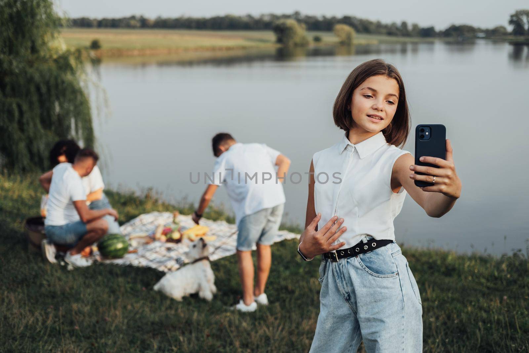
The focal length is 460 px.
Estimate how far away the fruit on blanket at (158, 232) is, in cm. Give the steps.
Opposite edges: (160, 224), (158, 240)
Physical size ≈ 25.1 cm
Size in pixels = √((160 − 158)² + (240 − 224)²) = 16 px
Depth = focal length × physical size / size in pixels = 460 × 25.1 / 16 = 721.6 cm
